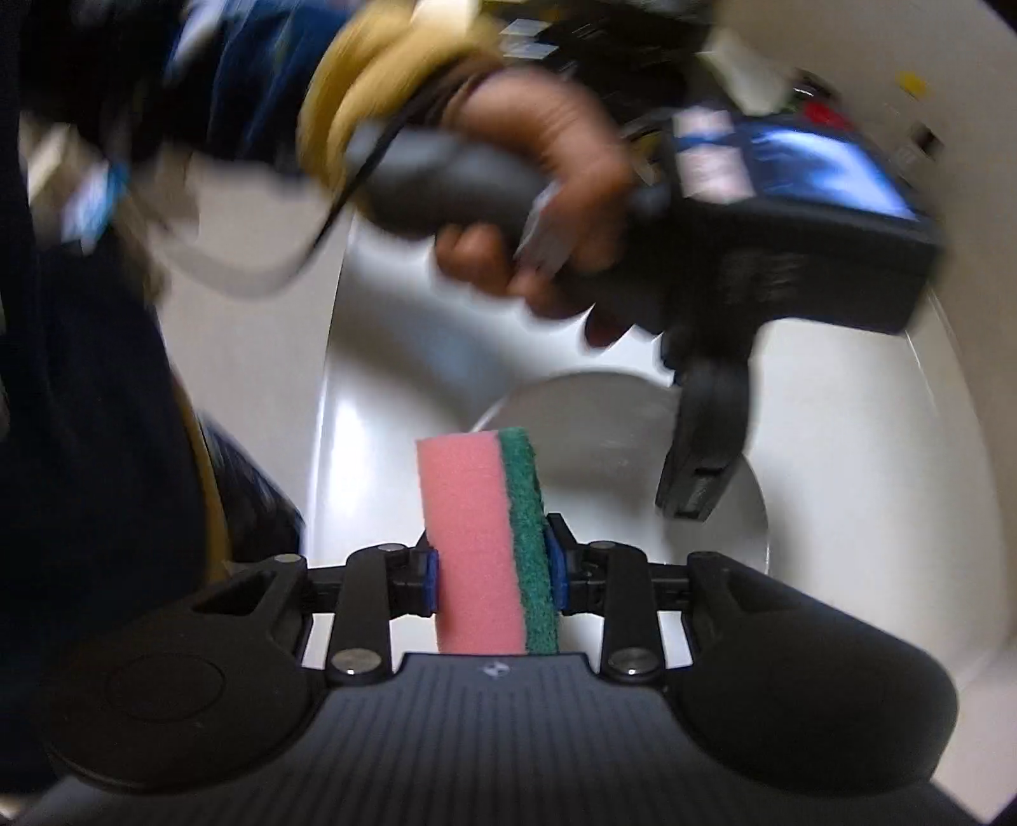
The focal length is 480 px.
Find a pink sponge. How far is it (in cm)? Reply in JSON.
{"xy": [464, 492], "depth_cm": 11.1}
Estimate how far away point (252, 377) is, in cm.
121.8
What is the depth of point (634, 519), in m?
0.278
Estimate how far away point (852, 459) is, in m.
0.330
